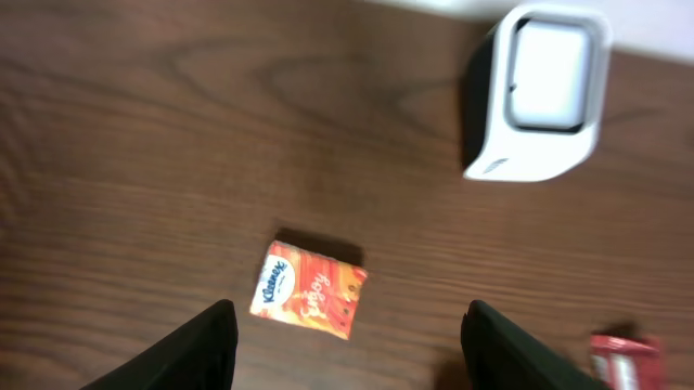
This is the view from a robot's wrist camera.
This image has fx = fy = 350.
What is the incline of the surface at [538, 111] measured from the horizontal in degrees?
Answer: Roughly 18 deg.
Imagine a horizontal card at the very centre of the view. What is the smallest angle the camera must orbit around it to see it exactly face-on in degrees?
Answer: Roughly 13 deg.
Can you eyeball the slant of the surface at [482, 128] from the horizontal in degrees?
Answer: Roughly 83 deg.
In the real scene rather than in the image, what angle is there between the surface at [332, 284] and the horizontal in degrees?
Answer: Roughly 14 deg.
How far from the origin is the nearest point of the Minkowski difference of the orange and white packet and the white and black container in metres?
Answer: Roughly 0.12 metres.
